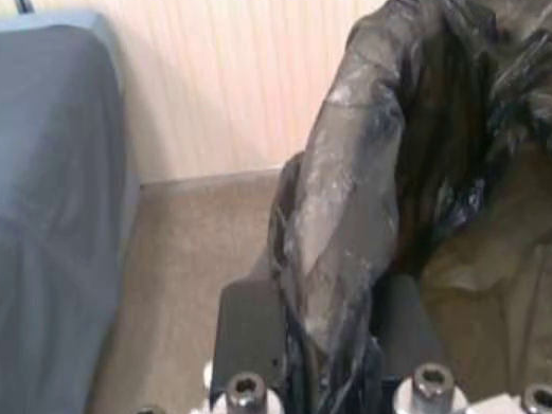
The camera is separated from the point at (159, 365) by 73.6 cm.
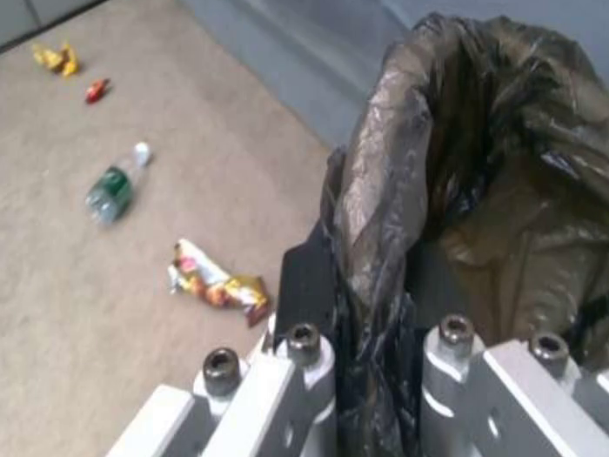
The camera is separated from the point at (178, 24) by 127.5 cm.
